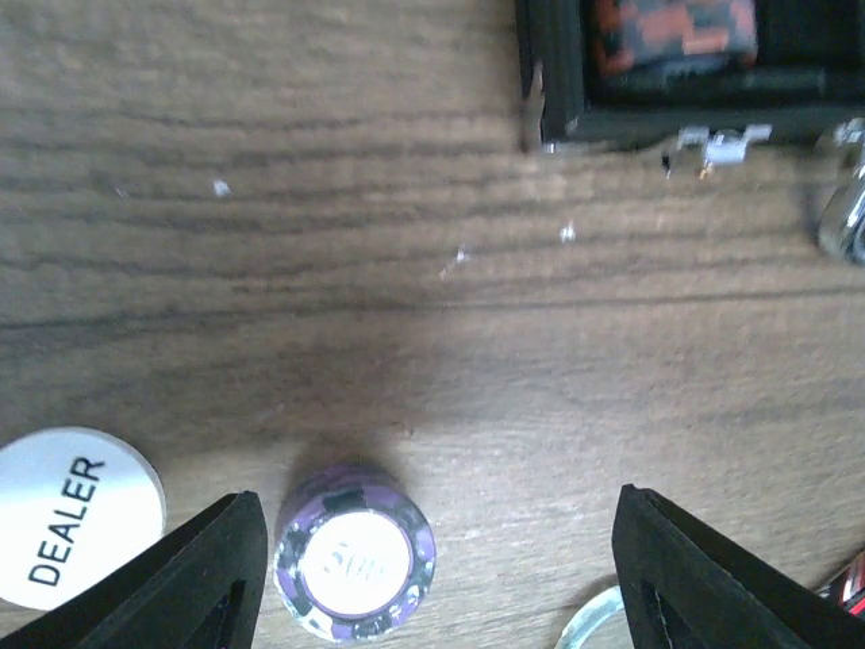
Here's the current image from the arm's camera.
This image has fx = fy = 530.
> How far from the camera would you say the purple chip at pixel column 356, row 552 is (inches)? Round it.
5 inches
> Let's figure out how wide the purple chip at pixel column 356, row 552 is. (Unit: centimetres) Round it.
4 centimetres
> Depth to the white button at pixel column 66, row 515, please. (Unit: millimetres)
136 millimetres
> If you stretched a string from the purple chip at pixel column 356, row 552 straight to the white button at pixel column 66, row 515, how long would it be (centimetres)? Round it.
8 centimetres
